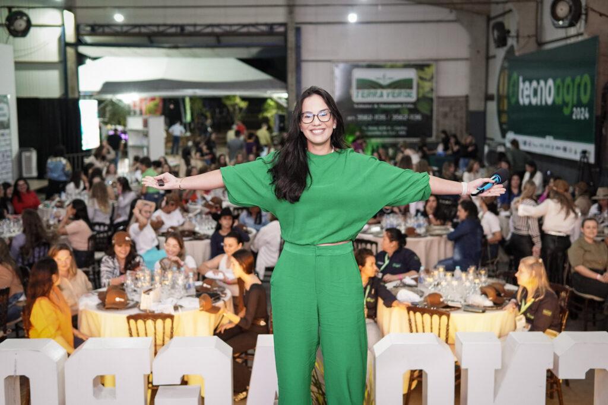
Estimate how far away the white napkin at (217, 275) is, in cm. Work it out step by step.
Edges: (204, 274), (234, 277)
Real size ≈ 25.1 cm
Size in the image = √((234 - 204)² + (277 - 274)²) = 30 px
Focal length ≈ 760 px
Distance = focal length × real size / size in the image = 760 × 25.1 / 30 = 635.9 cm
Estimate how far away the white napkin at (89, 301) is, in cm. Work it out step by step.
Edges: (78, 301), (101, 301)
Real size ≈ 16.1 cm
Size in the image = 101 - 78 = 23 px
Distance = focal length × real size / size in the image = 760 × 16.1 / 23 = 532.0 cm
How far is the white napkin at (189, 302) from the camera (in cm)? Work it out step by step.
Edges: (177, 303), (199, 303)
Real size ≈ 15.6 cm
Size in the image = 199 - 177 = 22 px
Distance = focal length × real size / size in the image = 760 × 15.6 / 22 = 538.9 cm
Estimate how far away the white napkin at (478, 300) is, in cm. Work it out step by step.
Edges: (466, 300), (493, 304)
Real size ≈ 19.0 cm
Size in the image = √((493 - 466)² + (304 - 300)²) = 27 px
Distance = focal length × real size / size in the image = 760 × 19.0 / 27 = 534.8 cm
